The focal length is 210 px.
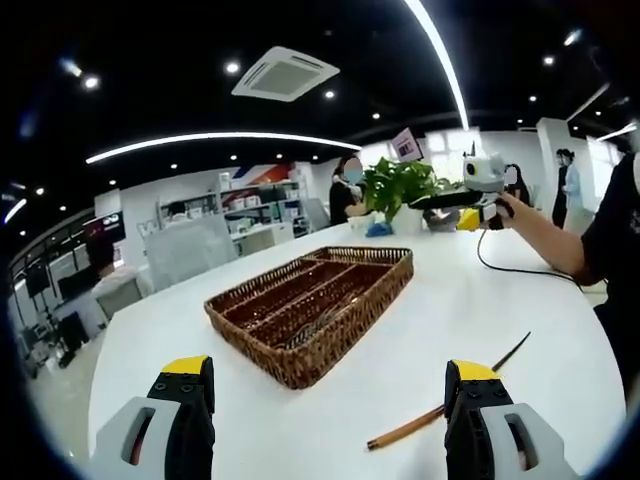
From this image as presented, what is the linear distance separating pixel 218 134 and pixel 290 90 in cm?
166.2

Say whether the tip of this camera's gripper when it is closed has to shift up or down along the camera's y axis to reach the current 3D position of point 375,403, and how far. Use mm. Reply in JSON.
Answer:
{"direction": "down", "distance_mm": 76}

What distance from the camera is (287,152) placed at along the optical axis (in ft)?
16.63

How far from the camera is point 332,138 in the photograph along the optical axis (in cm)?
448.2

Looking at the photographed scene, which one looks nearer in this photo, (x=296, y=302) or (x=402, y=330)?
(x=402, y=330)

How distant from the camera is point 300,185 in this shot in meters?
5.17

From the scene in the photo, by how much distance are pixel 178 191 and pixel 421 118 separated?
17.546 ft

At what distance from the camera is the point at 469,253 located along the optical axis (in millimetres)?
450

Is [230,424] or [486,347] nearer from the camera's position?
[230,424]

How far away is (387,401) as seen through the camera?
14.7 centimetres

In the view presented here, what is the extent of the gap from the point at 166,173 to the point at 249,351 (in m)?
4.88

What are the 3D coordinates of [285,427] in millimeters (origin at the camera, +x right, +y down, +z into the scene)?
(-38, 144, 132)

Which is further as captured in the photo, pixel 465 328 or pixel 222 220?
pixel 222 220

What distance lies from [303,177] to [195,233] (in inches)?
189.82

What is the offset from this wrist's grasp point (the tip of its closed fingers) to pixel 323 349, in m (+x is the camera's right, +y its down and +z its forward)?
(-0.005, 0.042, 0.073)

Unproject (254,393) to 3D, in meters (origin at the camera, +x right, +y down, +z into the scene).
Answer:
(-0.080, 0.143, 0.176)

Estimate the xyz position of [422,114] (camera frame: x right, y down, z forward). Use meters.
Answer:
(1.904, -2.967, 3.354)

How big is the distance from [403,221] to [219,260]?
2.794ft

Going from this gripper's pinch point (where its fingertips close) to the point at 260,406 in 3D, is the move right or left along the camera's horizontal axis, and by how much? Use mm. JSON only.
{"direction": "left", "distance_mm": 66}

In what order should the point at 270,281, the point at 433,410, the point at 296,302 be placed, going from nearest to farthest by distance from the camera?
the point at 433,410, the point at 296,302, the point at 270,281

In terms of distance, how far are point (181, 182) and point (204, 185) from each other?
572 millimetres

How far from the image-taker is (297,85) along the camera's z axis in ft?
5.99

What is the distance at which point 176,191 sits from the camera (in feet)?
11.27

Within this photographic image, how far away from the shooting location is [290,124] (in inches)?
133.77

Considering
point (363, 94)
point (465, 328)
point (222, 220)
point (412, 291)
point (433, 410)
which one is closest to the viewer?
point (433, 410)

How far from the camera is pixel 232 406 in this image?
15.6 cm

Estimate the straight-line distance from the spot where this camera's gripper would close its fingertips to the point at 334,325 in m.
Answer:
0.09
